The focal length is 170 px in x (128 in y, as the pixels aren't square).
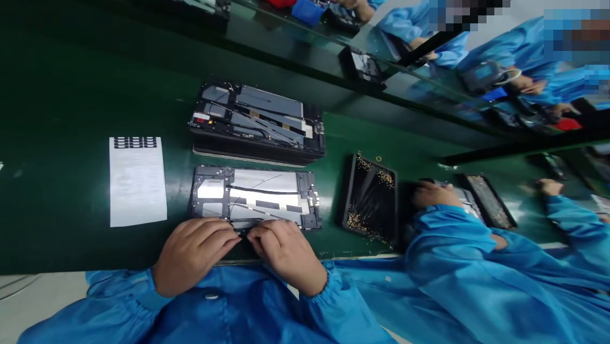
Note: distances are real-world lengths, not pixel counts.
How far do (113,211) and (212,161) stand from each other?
7.21 inches

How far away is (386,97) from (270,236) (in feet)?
2.888

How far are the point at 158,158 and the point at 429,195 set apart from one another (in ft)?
2.110

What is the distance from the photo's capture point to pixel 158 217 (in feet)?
0.679

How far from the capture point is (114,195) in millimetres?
175

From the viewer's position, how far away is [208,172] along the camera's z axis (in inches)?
9.88

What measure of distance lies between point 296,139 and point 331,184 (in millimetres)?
208

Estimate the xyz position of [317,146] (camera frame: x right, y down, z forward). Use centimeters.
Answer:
(2.1, -6.3, 32.9)

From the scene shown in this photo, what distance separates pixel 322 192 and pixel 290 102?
281 mm

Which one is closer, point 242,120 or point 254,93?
point 242,120

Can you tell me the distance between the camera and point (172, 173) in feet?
0.779

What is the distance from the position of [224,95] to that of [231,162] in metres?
0.159

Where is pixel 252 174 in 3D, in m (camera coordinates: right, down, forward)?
(-0.095, 0.007, 0.301)

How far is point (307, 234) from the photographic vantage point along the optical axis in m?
0.369

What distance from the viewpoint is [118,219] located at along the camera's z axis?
0.567 ft

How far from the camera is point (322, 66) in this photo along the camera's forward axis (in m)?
0.846

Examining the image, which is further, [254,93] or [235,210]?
[254,93]

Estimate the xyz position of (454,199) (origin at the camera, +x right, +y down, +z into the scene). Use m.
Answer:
(0.333, 0.084, 0.537)

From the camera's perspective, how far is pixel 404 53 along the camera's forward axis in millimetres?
1021

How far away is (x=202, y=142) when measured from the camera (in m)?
0.246
